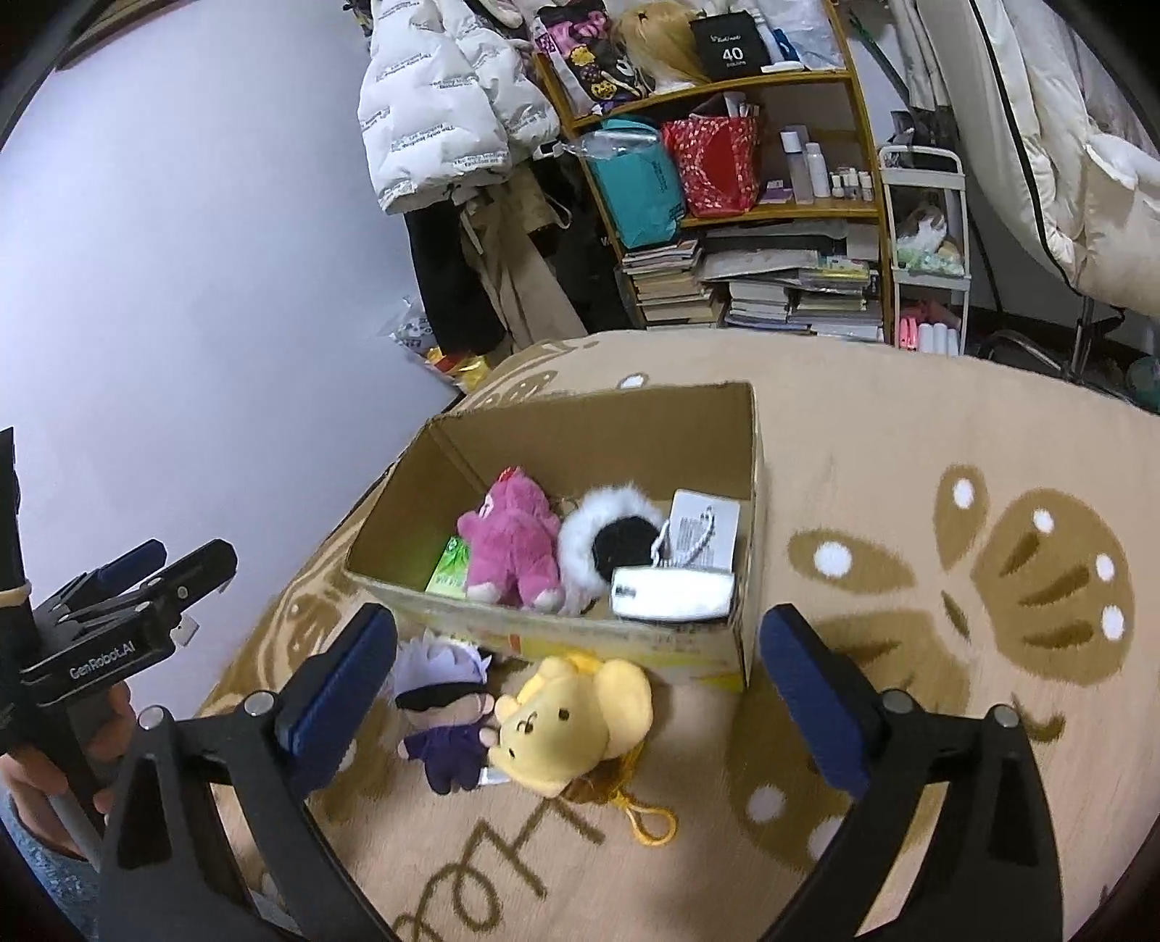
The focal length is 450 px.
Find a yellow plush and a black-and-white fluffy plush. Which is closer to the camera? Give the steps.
Yellow plush: at (581, 711), depth ≈ 20.3 cm
Black-and-white fluffy plush: at (618, 518), depth ≈ 22.5 cm
Comparison: 20.3 < 22.5
Closer: yellow plush
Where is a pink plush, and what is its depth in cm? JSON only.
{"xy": [509, 535], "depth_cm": 28.3}
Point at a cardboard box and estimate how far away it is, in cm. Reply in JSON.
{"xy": [662, 440], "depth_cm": 28.7}
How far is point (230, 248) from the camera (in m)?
0.784
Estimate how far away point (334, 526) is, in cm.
120.6
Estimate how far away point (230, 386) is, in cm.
89.2
